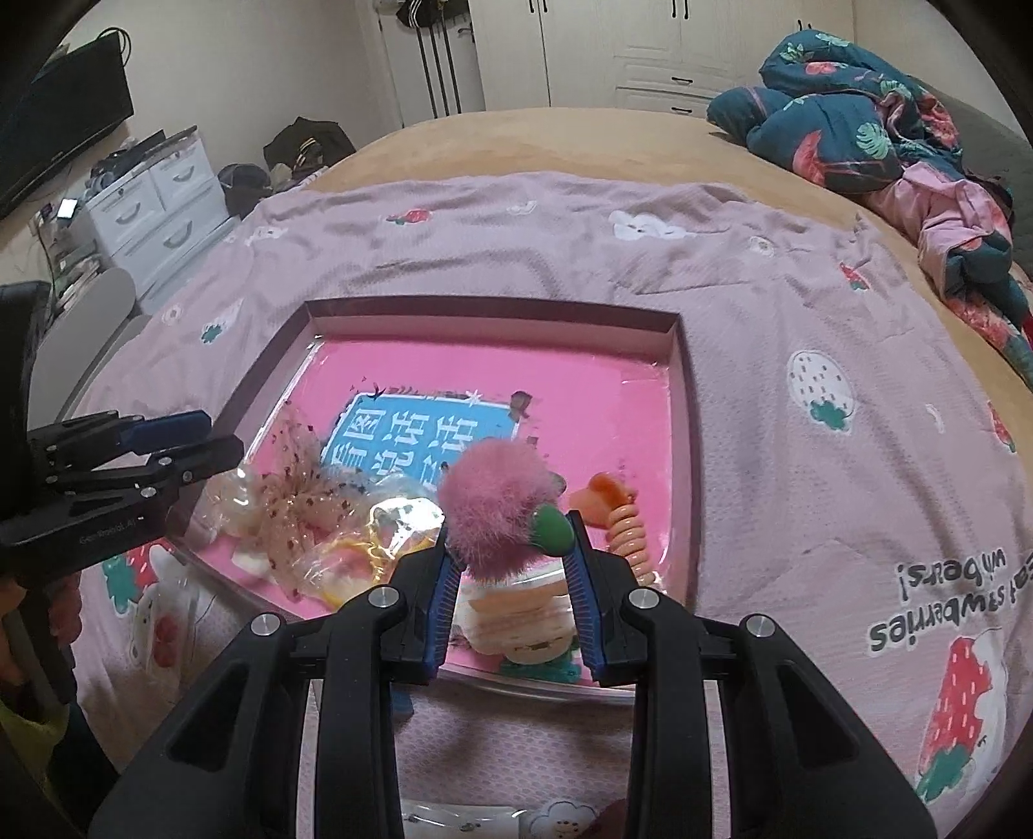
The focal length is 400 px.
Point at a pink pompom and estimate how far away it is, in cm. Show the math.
Position in the image: (489, 496)
Edge pixels: (457, 459), (539, 555)
Size in pixels = √((539 − 457)² + (555 − 459)²) = 126 px
Real size ≈ 3.5 cm
Depth = focal length × real size ÷ size in pixels = 400 × 3.5 ÷ 126 = 11.1 cm
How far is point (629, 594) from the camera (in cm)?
7.4
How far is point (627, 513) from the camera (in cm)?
18.2
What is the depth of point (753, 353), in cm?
24.5
